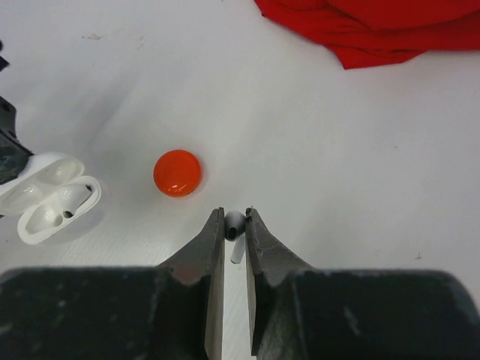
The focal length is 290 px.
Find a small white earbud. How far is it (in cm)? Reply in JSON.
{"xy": [72, 195], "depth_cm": 15.2}
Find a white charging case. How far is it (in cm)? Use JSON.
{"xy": [32, 195], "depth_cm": 14.8}
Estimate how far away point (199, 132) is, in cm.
32.0
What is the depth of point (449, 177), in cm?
27.8
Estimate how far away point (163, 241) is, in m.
0.29
